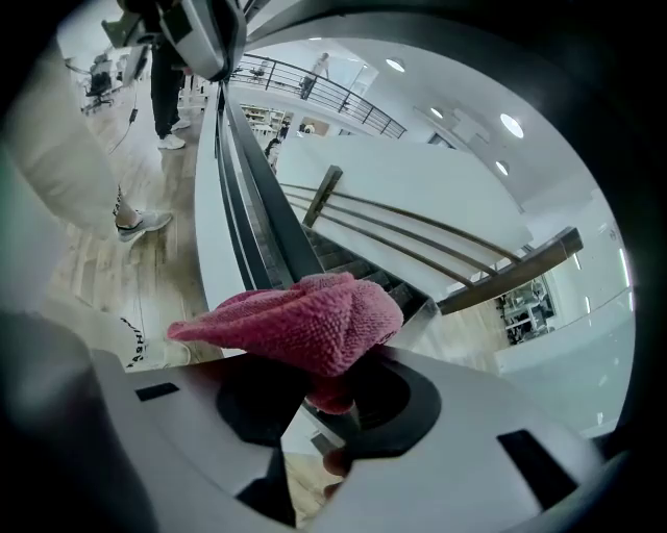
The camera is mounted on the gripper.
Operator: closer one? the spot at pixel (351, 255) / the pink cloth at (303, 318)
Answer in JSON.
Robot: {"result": "pink cloth at (303, 318)"}
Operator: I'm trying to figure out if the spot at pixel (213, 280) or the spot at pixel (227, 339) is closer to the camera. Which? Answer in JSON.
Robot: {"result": "spot at pixel (227, 339)"}
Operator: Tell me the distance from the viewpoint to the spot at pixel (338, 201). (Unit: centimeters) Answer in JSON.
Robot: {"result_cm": 217.5}
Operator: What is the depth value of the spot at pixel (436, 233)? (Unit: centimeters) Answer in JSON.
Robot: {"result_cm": 126.6}
